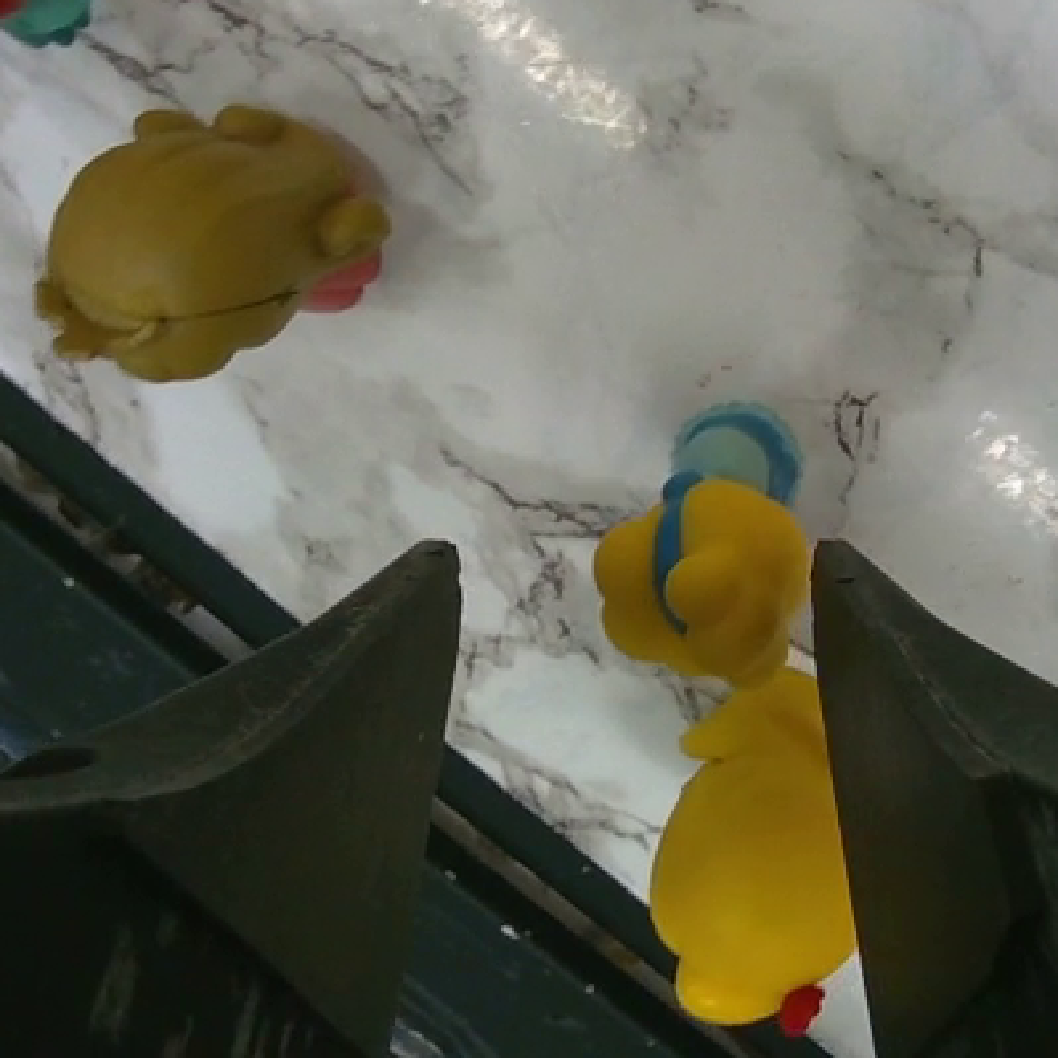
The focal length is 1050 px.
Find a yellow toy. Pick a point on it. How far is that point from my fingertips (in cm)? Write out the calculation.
Where the fingertips would meet: pixel (632, 565), depth ≈ 14.9 cm
Yellow toy: pixel (200, 234), depth ≈ 14.7 cm
Forward = object depth − fingertip depth = 14.7 − 14.9 = -0.2 cm
Right of the fingertips ≈ -6.1 cm
Down from the fingertips ≈ -4.7 cm
Distance = √(forward² + right² + down²) = √((-0.2)² + (-6.1)² + (-4.7)²) = 7.7 cm
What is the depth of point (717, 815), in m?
0.18
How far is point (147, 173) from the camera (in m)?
0.15
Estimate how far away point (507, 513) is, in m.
0.21
